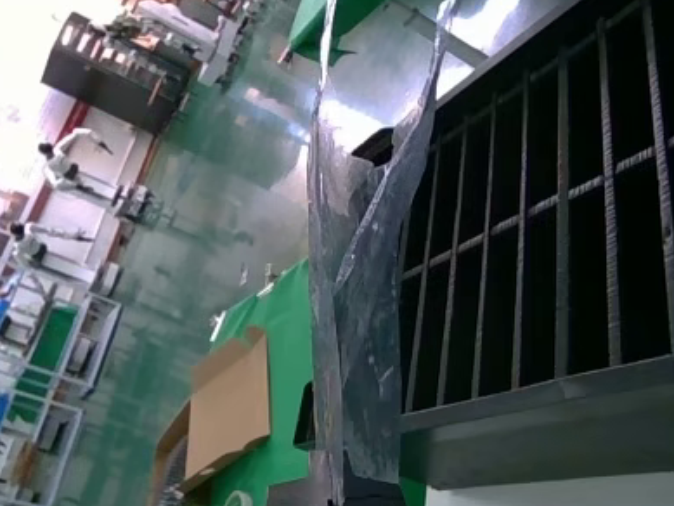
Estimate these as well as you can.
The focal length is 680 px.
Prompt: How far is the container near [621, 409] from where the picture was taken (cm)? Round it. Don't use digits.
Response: Thirty-eight centimetres.

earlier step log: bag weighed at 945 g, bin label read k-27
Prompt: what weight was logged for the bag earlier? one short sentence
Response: the bag was logged at 945 g.

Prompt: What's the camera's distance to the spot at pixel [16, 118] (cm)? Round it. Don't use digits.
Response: Seven hundred thirty-nine centimetres.

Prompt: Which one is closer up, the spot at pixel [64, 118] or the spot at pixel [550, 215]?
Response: The spot at pixel [550, 215].

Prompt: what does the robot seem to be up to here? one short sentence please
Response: it seems to be handling a clear plastic bag next to a black rack.

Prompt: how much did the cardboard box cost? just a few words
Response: can't tell from the photo

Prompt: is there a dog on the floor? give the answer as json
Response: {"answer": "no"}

